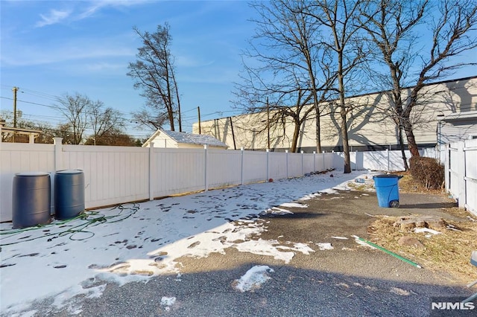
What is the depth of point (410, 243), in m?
3.217
